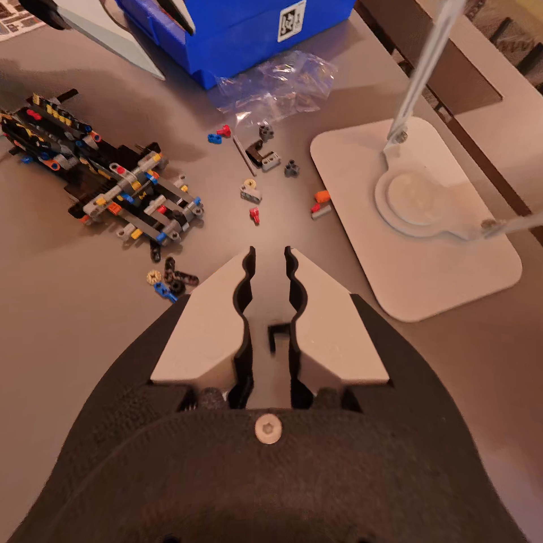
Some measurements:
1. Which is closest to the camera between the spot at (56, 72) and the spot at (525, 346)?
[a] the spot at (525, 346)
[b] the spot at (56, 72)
a
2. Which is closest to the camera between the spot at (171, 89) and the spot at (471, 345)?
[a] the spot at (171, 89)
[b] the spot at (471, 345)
b
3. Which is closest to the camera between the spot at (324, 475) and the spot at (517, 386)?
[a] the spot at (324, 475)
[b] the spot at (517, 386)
a
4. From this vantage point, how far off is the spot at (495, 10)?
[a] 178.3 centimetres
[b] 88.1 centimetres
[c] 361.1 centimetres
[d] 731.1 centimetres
a
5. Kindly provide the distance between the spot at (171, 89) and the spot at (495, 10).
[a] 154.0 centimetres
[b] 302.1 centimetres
b
